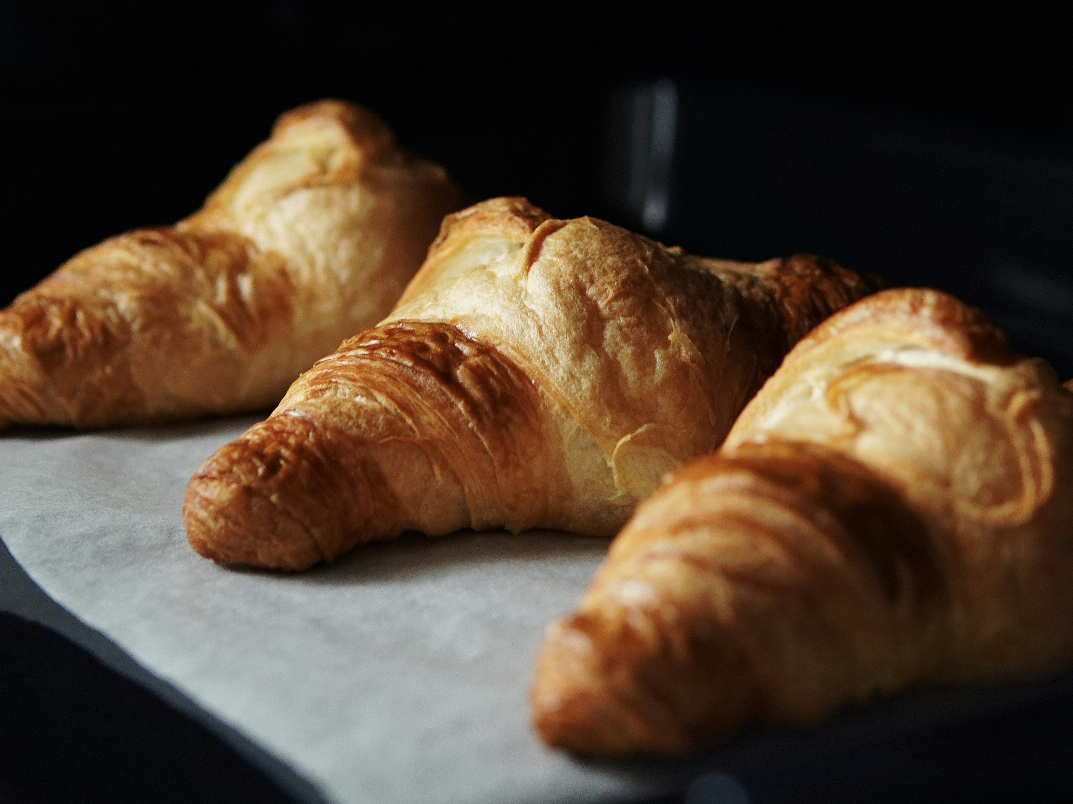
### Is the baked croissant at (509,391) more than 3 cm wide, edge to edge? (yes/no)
Yes

